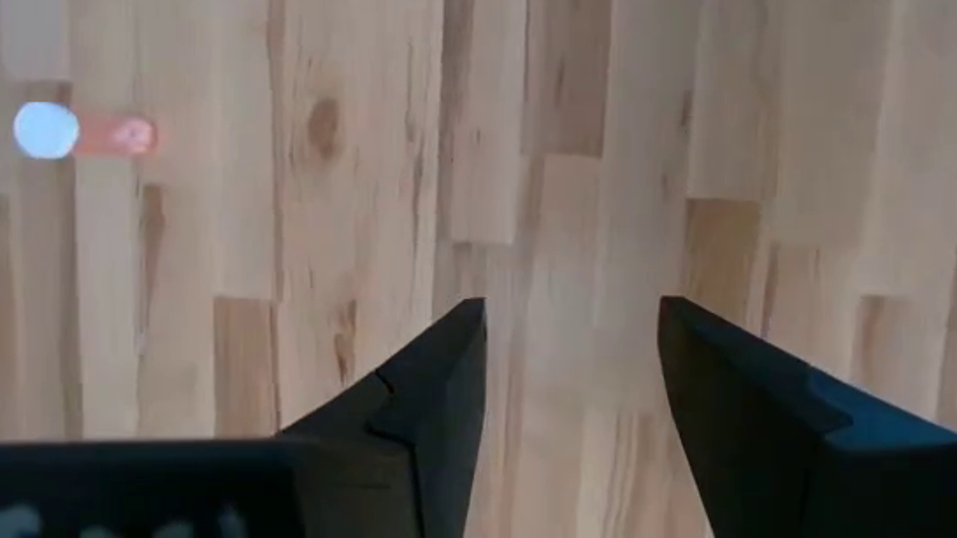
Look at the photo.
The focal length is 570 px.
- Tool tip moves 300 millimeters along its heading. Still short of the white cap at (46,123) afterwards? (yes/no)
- No
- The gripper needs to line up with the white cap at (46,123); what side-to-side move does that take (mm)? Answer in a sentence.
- Laterally, the white cap at (46,123) lies away from the gripper tips by 238 millimeters to the left.
